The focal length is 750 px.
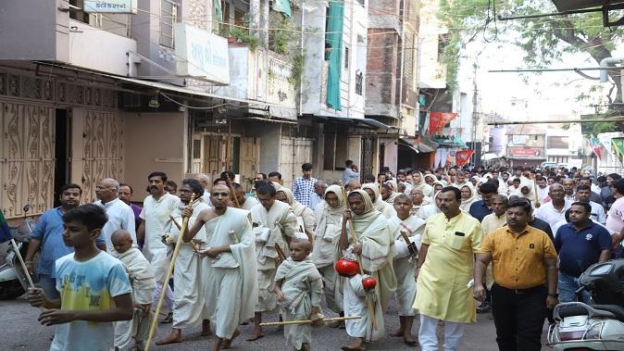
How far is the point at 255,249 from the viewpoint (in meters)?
7.57

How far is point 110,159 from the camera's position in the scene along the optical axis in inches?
600

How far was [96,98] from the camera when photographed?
1441cm

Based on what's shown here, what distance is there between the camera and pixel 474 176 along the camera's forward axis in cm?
2119

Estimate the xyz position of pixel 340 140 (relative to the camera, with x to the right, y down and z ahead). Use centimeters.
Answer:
(106, -132, 2828)

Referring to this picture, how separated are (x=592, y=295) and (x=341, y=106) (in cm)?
1907

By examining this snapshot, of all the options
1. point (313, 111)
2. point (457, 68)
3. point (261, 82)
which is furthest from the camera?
point (457, 68)

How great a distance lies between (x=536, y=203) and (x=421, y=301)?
32.5 feet

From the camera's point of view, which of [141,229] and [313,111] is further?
[313,111]

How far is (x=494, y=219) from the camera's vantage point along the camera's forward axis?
9281 millimetres

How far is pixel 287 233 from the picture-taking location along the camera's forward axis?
8.59m

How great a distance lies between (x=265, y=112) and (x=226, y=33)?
2.11m

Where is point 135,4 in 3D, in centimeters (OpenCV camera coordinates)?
(-276, -268, 1180)

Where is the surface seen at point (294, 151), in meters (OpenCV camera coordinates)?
(-0.53, -0.74, 23.16)

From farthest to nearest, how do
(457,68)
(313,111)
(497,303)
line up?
(457,68)
(313,111)
(497,303)

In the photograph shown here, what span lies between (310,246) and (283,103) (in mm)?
13830

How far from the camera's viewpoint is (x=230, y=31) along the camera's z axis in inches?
711

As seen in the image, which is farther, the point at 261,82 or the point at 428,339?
the point at 261,82

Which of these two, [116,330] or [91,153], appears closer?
[116,330]

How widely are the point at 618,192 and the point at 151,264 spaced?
20.0 ft

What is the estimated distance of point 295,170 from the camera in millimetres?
23406

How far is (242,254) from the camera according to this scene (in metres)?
7.35

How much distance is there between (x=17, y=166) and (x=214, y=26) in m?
6.64
